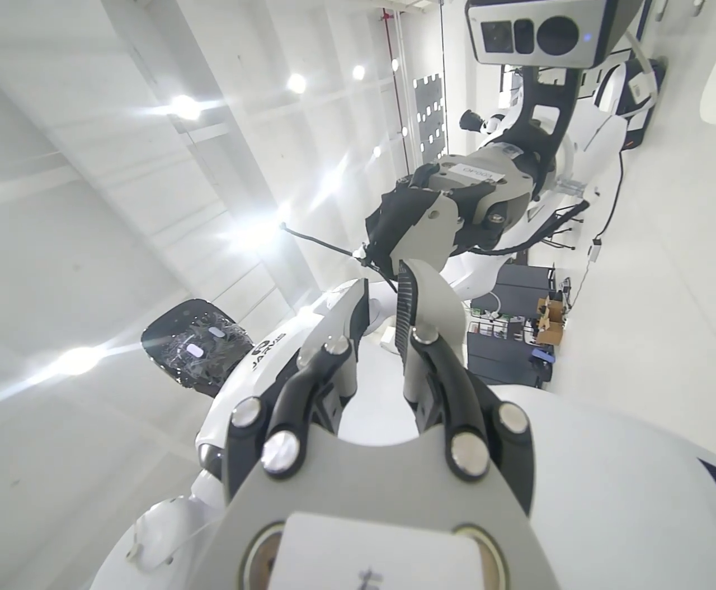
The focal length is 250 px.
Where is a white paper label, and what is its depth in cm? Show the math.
Position in the image: (321, 552)
Edge pixels: (278, 551), (479, 551)
Size in pixels = 479 − 278 = 201 px
True size ≈ 3.5 cm
Distance = focal length × true size ÷ size in pixels = 250 × 3.5 ÷ 201 = 4.4 cm
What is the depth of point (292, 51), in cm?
449.5
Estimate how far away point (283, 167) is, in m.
4.743
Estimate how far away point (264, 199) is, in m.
4.655
